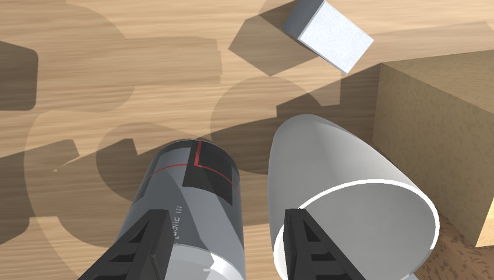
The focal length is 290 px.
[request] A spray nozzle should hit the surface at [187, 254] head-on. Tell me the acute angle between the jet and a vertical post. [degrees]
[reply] 45
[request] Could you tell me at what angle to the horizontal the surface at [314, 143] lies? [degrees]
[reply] 84
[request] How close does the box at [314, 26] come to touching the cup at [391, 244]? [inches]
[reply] 1.3
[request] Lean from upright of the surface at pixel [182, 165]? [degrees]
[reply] 0
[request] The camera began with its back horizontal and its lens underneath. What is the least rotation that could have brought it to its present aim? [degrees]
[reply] 27
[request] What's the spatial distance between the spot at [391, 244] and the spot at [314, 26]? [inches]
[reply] 4.9
